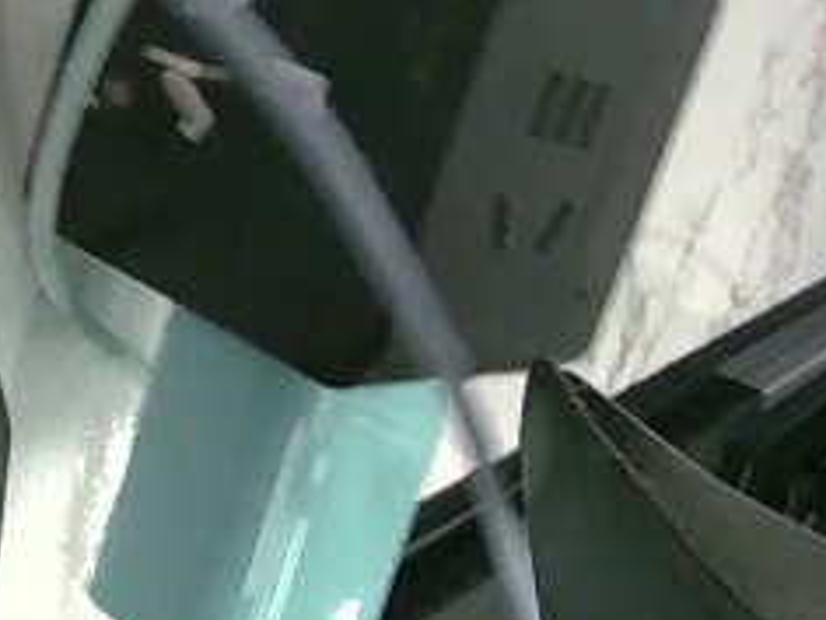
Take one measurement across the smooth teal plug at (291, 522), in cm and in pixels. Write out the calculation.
Actual size ≈ 3.9 cm
Edges: (124, 473), (403, 556)
Size in pixels = sqrt((403 - 124)^2 + (556 - 473)^2) = 291 px
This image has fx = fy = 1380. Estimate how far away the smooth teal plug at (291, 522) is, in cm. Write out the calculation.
Depth = focal length * actual size / size in pixels = 1380 * 3.9 / 291 = 18.5 cm
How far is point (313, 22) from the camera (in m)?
0.154
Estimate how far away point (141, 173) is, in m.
0.170
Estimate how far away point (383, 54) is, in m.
0.149
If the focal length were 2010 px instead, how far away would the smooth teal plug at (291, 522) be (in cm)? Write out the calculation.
Depth = focal length * actual size / size in pixels = 2010 * 3.9 / 291 = 26.9 cm
